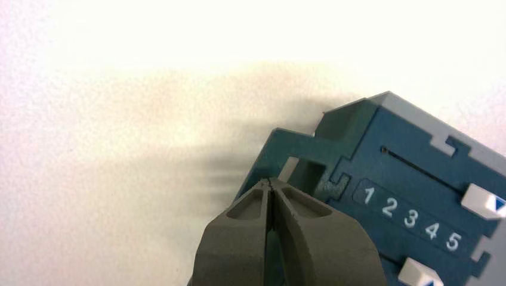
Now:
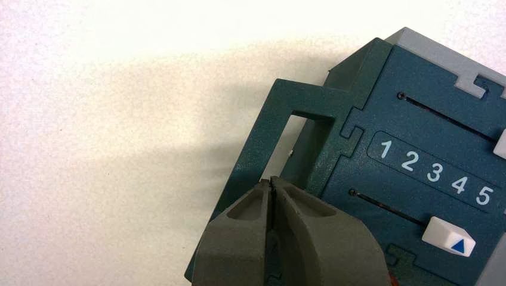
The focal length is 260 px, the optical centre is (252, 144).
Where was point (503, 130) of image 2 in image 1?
[469, 185]
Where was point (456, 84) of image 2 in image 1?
[431, 143]
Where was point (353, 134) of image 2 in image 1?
[341, 180]
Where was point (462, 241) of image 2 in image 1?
[432, 281]
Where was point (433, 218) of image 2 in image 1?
[408, 259]
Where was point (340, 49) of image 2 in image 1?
[334, 94]
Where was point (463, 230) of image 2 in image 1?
[434, 272]
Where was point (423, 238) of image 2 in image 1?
[399, 277]
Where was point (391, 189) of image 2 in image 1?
[372, 231]
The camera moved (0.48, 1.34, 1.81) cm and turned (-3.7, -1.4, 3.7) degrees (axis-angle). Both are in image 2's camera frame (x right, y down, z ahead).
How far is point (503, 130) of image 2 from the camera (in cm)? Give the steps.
In image 1: (469, 185)
Lens distortion: small
Without the rotation = (469, 185) rotated by (3.7, 1.4, -3.7) degrees = (480, 154)
Disparity in y = 154 − 130 = 24 px
Pixels from centre = 154 − 144 = 10 px
Depth = (focal length × move down − pixels from centre × move ahead) / disparity = (260 × 1.34 − 10 × 1.81) / 24 = (348.4 − 18.1) / 24 = 330.3 / 24 = 13.8 cm
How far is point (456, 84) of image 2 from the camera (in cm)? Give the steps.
In image 1: (431, 143)
Lens distortion: small
Without the rotation = (431, 143) rotated by (3.7, 1.4, -3.7) degrees = (440, 114)
Disparity in y = 114 − 84 = 30 px
Pixels from centre = 114 − 144 = -30 px
Depth = (focal length × move down − pixels from centre × move ahead) / disparity = (260 × 1.34 − (-30) × 1.81) / 30 = (348.4 − (-54.3)) / 30 = 402.7 / 30 = 13.4 cm
